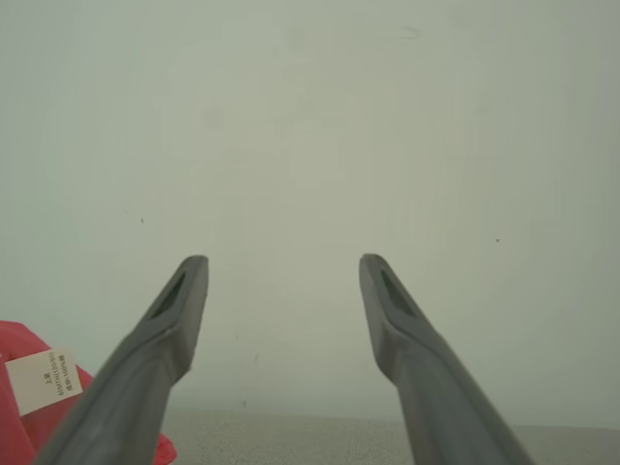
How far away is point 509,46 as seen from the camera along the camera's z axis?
52.9 centimetres

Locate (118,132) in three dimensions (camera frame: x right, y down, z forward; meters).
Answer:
(-0.309, -0.162, 0.603)

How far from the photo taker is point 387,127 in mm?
563

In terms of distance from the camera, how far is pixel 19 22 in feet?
1.933

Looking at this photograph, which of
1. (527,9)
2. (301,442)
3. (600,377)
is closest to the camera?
(301,442)

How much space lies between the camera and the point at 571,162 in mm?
546

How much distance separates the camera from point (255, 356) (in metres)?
0.642

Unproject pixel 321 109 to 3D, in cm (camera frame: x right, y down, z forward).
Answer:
(1.7, -18.2, 56.8)

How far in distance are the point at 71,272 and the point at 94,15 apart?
0.426 m

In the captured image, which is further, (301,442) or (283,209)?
(283,209)

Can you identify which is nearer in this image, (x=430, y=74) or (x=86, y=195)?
(x=430, y=74)

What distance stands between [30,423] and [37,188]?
59.9 centimetres

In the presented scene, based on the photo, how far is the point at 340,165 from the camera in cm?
57.9

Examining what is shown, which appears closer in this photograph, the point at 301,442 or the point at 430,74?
the point at 301,442

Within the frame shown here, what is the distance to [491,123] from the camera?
0.548 metres

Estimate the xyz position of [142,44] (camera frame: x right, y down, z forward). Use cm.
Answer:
(-25.9, -29.3, 57.6)

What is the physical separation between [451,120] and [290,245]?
301mm

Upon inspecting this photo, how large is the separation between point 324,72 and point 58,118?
17.39 inches

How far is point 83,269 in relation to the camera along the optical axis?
0.649 metres

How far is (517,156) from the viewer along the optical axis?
552 millimetres

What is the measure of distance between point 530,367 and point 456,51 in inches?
19.01

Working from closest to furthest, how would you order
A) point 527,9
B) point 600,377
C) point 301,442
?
point 301,442
point 527,9
point 600,377

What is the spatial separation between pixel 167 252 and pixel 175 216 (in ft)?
0.210
